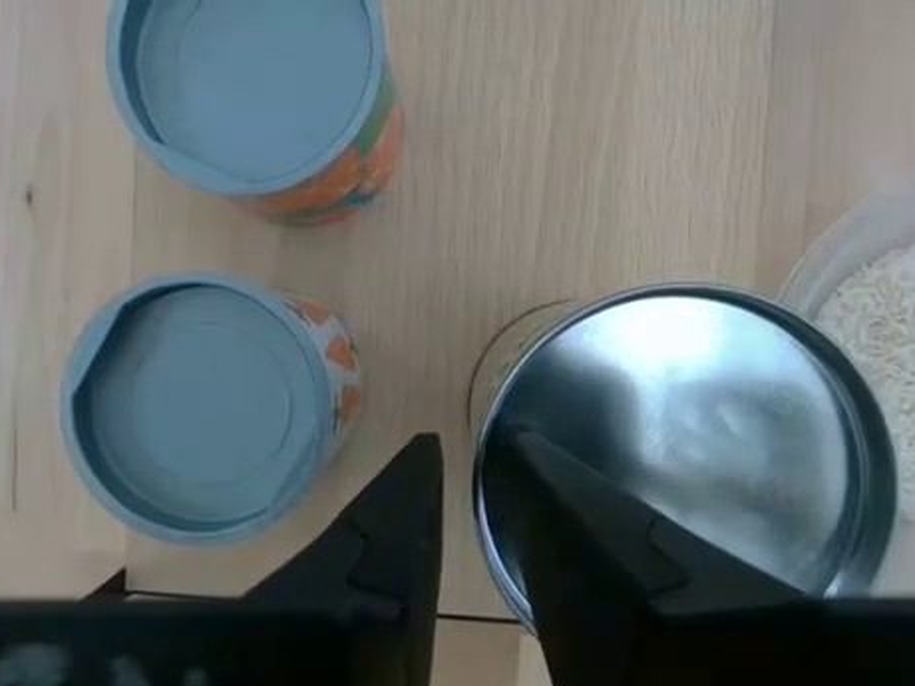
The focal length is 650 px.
- how far forward along the tool axis is the silver-topped can @ (693,448) relative to the finger tips
Measure in inches.
- I'd say 0.3 inches.
- Does the ray from the fingers go within 0.7 inches of the silver-topped can @ (693,448)? (yes/no)
- no
